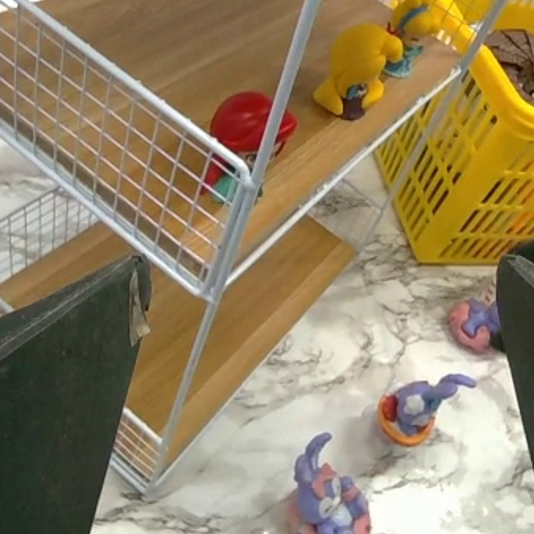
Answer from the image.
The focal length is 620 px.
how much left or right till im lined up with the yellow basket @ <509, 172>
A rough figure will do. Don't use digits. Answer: one hundred fifty millimetres right
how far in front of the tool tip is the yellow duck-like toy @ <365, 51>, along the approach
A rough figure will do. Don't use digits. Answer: one hundred ninety-two millimetres
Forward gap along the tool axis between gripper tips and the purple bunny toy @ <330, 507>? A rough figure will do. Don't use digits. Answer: twenty-three millimetres
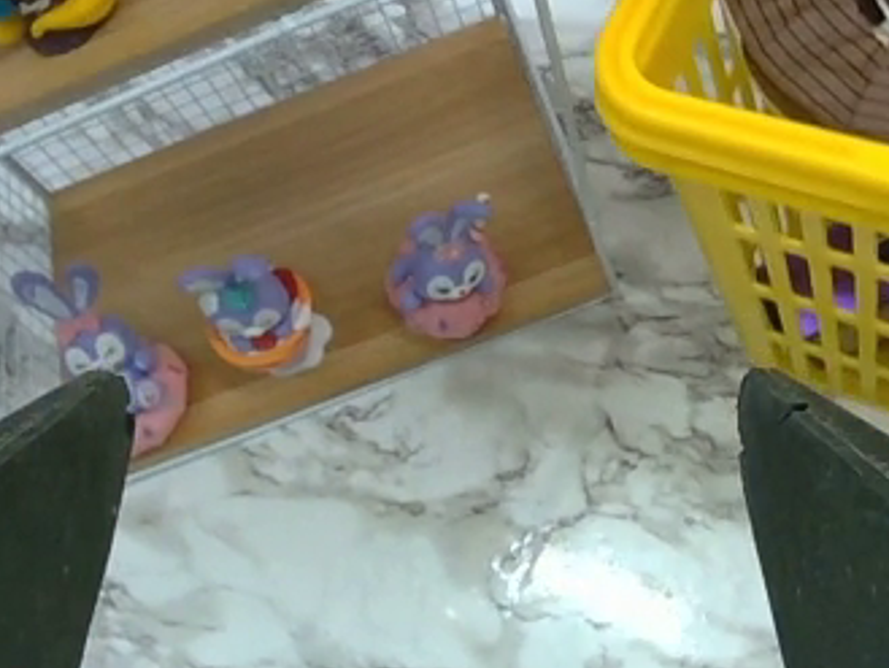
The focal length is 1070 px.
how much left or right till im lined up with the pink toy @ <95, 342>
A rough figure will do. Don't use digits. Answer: one hundred seventy-four millimetres left
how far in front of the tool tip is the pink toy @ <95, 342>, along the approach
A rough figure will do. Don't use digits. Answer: two hundred twenty millimetres
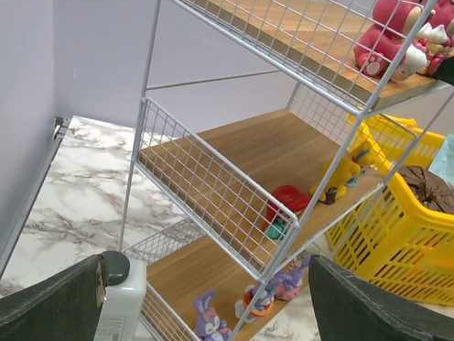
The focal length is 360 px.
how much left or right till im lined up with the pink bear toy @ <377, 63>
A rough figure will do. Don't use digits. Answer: one hundred seven millimetres right
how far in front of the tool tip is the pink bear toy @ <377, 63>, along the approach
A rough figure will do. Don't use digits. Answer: one hundred forty-three millimetres
